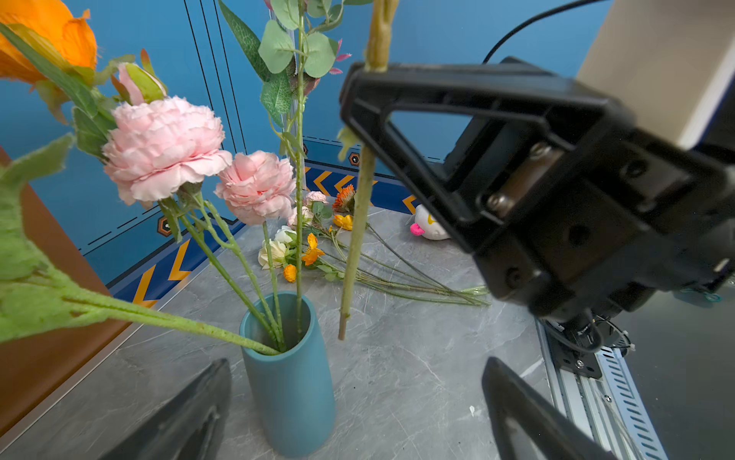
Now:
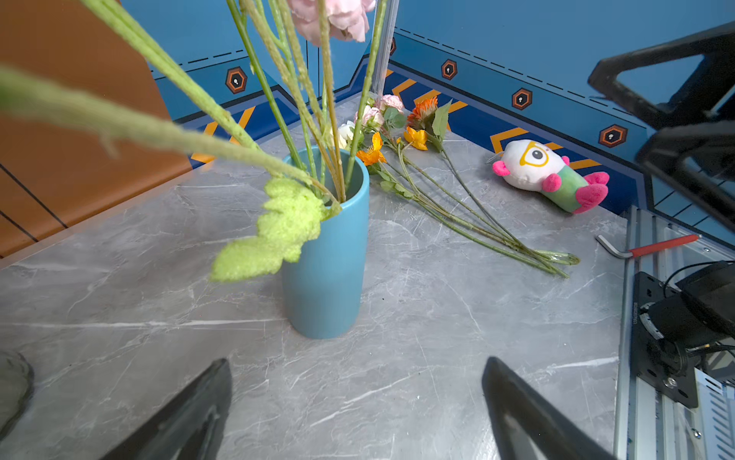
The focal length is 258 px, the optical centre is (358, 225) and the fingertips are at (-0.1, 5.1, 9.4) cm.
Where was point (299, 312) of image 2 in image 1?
[282, 440]
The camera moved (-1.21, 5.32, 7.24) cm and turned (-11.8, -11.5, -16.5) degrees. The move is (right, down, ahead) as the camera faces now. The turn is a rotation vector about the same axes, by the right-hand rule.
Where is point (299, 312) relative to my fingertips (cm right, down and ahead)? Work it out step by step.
In image 1: (282, 440)
Lens distortion: small, but non-square pixels can throw off triangulation
Estimated depth: about 29.3 cm
Right of the camera: about -6.7 cm
Down from the camera: about 9.3 cm
Offset = (right, down, depth) - fingertips = (-6.7, 9.3, 29.3) - (-0.1, 5.1, 9.4) = (-6.6, 4.2, 19.9) cm
Between the fingers? no
